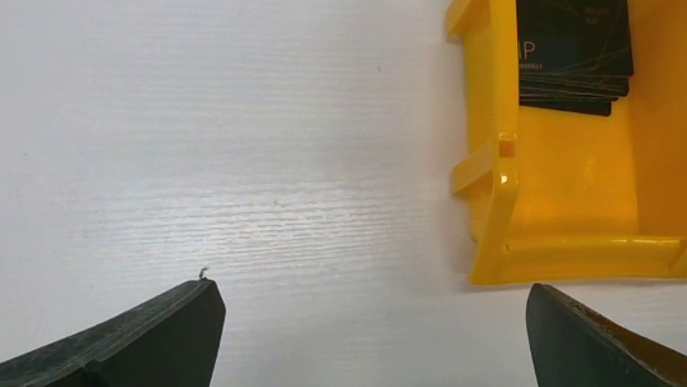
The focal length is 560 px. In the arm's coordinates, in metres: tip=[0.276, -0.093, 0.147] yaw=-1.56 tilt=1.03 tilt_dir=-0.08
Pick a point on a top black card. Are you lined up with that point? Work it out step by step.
Top black card: at (571, 17)
Where the gripper would land, going straight down: (343, 299)
Error right in the image ≈ 0.125 m
Error up in the image ≈ 0.158 m
Image right, in the arm's axes = (cos(yaw), sin(yaw)) = (cos(-1.56), sin(-1.56)) = (0.011, -1.000)
Image up, in the arm's axes = (-sin(yaw), cos(yaw)) = (1.000, 0.011)
Move = error right · image right + error up · image up = 0.125 · (0.011, -1.000) + 0.158 · (1.000, 0.011) = (0.159, -0.123) m
Goal = tip + move = (0.276, -0.093) + (0.159, -0.123) = (0.435, -0.216) m
Length of the move = √(0.159² + (-0.123)²) = 0.201 m
Lined up (within 0.02 m)? 0.201 ≥ 0.02, so no
